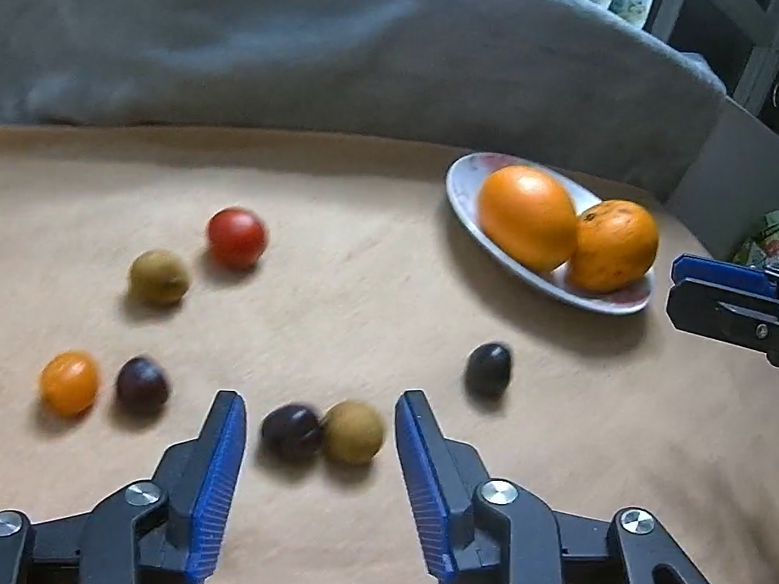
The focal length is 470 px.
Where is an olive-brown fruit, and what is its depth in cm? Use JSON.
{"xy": [157, 275], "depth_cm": 21.3}
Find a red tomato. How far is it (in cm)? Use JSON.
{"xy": [234, 234], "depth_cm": 24.1}
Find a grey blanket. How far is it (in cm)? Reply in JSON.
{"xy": [58, 1], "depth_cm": 24.2}
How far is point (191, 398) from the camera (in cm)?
19.1
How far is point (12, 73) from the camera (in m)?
0.266
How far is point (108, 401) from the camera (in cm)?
18.0
